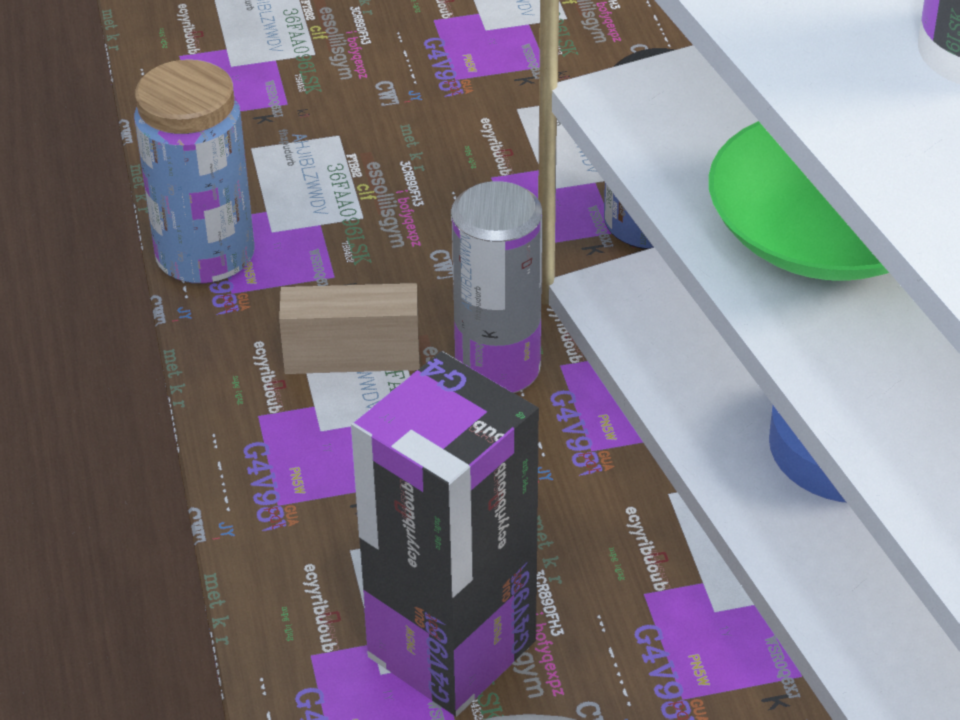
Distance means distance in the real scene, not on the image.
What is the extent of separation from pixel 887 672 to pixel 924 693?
2.3cm

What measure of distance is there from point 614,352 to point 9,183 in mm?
1489

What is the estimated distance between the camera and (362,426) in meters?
1.087

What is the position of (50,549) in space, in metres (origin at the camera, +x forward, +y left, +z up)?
(2.260, 0.440, -0.194)

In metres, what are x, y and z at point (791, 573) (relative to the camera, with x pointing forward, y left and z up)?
(1.237, -0.175, -0.120)

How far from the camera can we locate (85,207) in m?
2.652

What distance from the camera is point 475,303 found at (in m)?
1.310

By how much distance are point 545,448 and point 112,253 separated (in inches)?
53.44

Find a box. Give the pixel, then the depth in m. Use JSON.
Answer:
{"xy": [448, 529], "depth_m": 1.082}

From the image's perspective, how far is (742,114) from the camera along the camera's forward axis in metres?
1.286

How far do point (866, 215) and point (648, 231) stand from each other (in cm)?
25.9

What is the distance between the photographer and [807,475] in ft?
4.180

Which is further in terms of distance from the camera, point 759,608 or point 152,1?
point 152,1

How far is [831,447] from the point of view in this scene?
3.583 ft

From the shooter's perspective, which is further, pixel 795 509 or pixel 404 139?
pixel 404 139

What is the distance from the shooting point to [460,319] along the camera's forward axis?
1.331 meters

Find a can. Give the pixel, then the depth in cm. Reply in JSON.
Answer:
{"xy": [498, 282], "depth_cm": 129.3}

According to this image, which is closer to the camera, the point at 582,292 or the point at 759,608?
the point at 759,608

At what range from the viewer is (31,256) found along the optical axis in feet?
8.493
